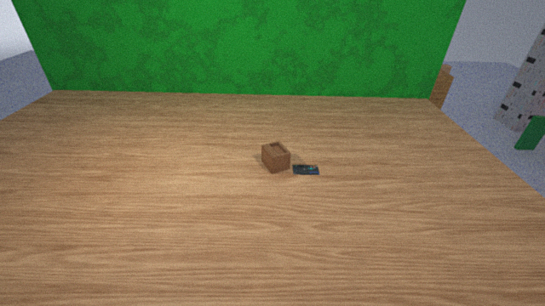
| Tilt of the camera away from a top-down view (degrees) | 55 |
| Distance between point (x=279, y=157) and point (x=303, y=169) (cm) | 10.1 |
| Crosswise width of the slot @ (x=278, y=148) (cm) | 3.3 |
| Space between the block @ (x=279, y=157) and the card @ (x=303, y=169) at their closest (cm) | 1.0 |
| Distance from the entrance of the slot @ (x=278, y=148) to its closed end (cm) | 1.3 |
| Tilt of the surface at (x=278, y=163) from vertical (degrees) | 0 |
